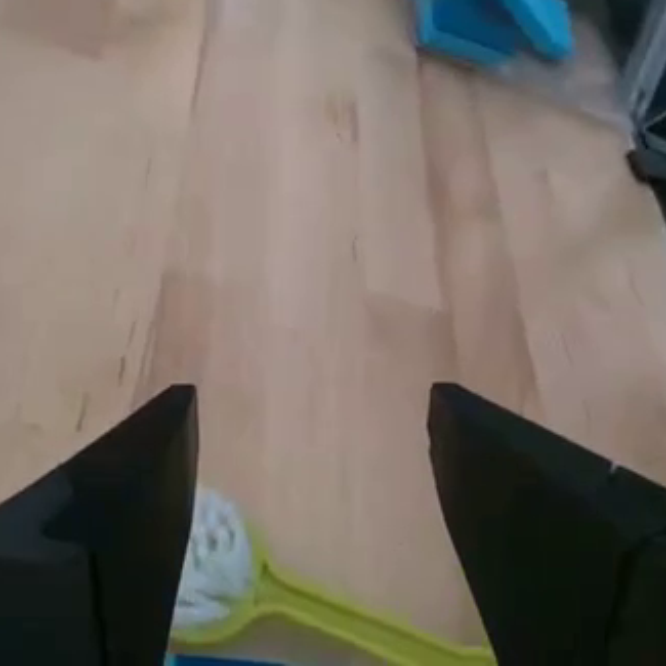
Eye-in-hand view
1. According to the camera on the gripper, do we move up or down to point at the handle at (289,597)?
Down
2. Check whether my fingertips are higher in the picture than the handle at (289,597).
Yes
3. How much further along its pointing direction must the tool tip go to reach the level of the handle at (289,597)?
5.3 cm
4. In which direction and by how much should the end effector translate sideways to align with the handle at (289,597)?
0.1 cm left
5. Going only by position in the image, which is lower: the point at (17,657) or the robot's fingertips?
The point at (17,657)
